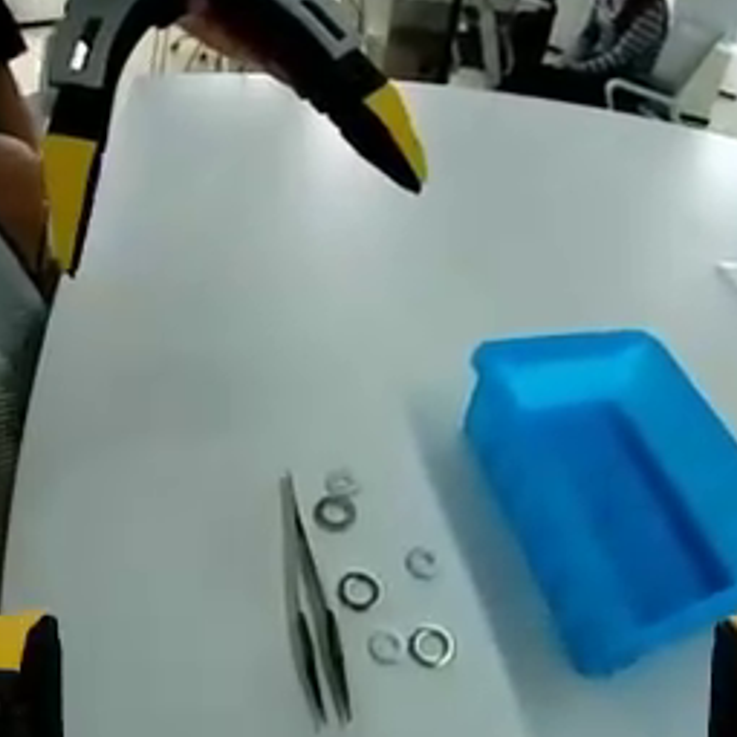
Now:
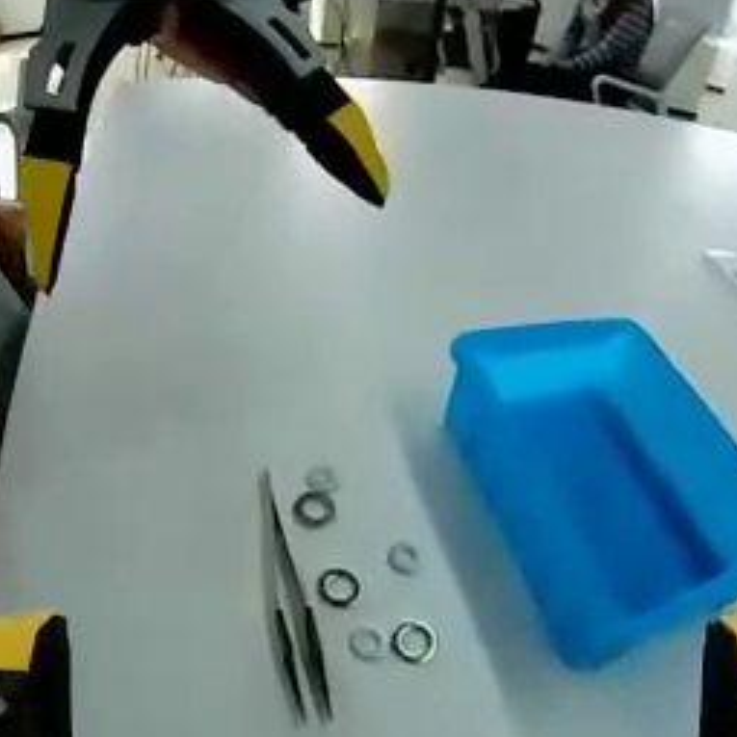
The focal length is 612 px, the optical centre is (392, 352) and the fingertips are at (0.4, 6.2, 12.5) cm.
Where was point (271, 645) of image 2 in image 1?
[293, 649]
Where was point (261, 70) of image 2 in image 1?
[293, 52]
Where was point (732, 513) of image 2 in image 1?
out of view
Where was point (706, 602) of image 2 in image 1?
[715, 613]
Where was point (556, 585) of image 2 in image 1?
[571, 593]
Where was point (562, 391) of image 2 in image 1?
[579, 401]
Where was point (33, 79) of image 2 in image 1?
[57, 55]
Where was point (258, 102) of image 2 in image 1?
[290, 84]
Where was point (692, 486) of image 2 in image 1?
[704, 499]
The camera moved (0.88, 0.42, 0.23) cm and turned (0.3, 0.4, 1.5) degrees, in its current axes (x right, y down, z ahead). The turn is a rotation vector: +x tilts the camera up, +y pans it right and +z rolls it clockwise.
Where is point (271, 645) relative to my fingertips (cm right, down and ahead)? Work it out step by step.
In image 1: (293, 649)
Lens distortion: too large to triangulate
Estimated depth ≈ 21.6 cm
Right of the camera ≈ -4.7 cm
Down from the camera ≈ 11.5 cm
Offset = (right, down, depth) - fingertips = (-4.7, 11.5, 21.6) - (0.4, 6.2, 12.5) = (-5.1, 5.3, 9.1) cm
Between the fingers? no
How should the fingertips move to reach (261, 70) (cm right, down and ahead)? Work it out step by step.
In image 1: (293, 52)
Lens distortion: too large to triangulate
Estimated depth ≈ 25.3 cm
Right of the camera ≈ -6.0 cm
Down from the camera ≈ -12.8 cm
Offset = (right, down, depth) - fingertips = (-6.0, -12.8, 25.3) - (0.4, 6.2, 12.5) = (-6.4, -19.0, 12.8) cm
Between the fingers? no
